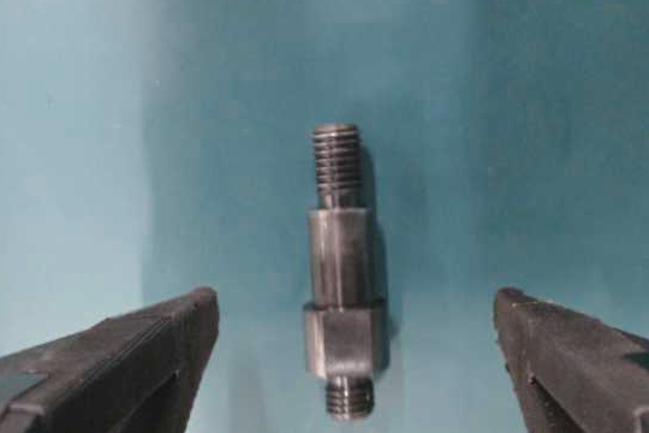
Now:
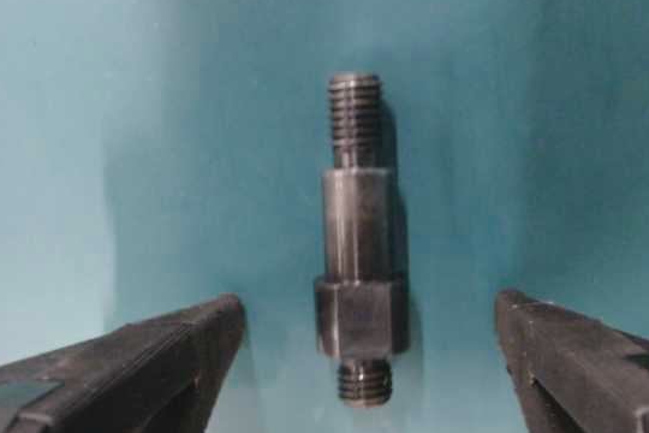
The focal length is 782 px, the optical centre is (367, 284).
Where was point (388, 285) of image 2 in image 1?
[369, 312]
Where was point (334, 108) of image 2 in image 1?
[318, 156]
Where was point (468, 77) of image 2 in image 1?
[437, 124]
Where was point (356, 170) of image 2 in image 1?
[338, 210]
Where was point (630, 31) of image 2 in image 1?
[582, 82]
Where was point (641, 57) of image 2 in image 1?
[592, 104]
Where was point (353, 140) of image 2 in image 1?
[335, 183]
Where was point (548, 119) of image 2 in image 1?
[510, 160]
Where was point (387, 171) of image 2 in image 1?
[366, 210]
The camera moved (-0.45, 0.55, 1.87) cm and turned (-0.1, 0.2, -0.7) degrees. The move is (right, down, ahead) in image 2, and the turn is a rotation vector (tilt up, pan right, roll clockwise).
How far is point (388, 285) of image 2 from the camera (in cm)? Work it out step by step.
Match in image 1: (369, 312)
Lens distortion: small
With the camera's turn undone = (369, 312) rotated by (0.1, -0.2, 0.7) degrees = (366, 311)
Shift in y = 311 - 285 = 26 px
Pixels from centre = 311 - 284 = 27 px
Depth = (focal length × move down - pixels from centre × move ahead) / shift = (782 × 0.55 - 27 × 1.87) / 26 = (430.1 - 50.49) / 26 = 379.61 / 26 = 14.6 cm
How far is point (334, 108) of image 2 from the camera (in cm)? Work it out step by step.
Match in image 1: (318, 156)
Lens distortion: small
With the camera's turn undone = (318, 156) rotated by (0.1, -0.2, 0.7) degrees = (317, 154)
Shift in y = 154 - 108 = 46 px
Pixels from centre = 154 - 284 = -130 px
Depth = (focal length × move down - pixels from centre × move ahead) / shift = (782 × 0.55 - (-130) × 1.87) / 46 = (430.1 - (-243.1)) / 46 = 673.2 / 46 = 14.6 cm
